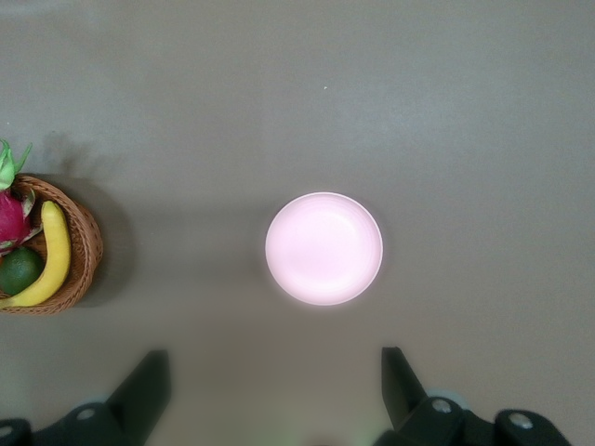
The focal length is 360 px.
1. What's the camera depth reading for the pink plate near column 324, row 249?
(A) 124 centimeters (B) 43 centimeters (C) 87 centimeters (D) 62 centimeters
D
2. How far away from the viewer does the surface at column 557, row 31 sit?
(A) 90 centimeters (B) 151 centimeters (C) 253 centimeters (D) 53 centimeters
D
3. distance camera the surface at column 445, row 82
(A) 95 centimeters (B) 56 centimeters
B
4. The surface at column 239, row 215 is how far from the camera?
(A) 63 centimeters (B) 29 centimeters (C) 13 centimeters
A
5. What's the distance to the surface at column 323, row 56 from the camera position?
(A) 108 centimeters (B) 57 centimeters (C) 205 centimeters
B
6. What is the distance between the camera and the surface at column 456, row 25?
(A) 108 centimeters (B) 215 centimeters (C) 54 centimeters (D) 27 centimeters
C
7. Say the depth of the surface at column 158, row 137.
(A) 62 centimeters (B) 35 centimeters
A
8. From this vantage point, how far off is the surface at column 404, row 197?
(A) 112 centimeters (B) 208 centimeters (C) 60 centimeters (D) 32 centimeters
C
